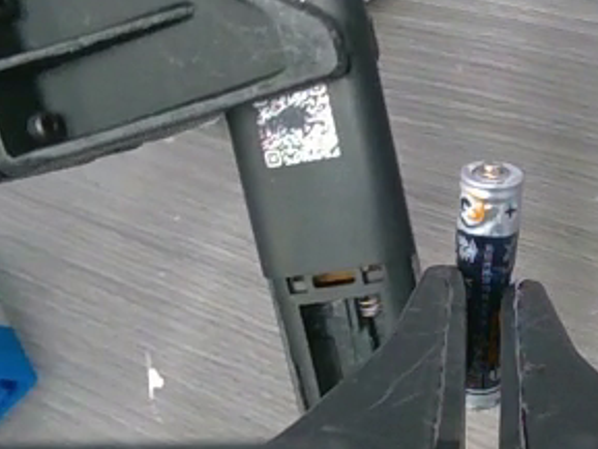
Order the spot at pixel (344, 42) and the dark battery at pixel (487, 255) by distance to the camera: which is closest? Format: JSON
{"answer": "dark battery at pixel (487, 255)"}
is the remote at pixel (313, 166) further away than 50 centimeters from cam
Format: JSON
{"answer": false}
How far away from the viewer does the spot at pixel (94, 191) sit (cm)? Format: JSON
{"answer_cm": 53.1}
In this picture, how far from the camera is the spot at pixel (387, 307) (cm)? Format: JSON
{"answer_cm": 21.5}
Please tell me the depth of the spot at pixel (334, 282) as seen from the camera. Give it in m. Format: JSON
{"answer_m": 0.220}
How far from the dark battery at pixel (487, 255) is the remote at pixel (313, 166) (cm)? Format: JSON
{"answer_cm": 8.8}
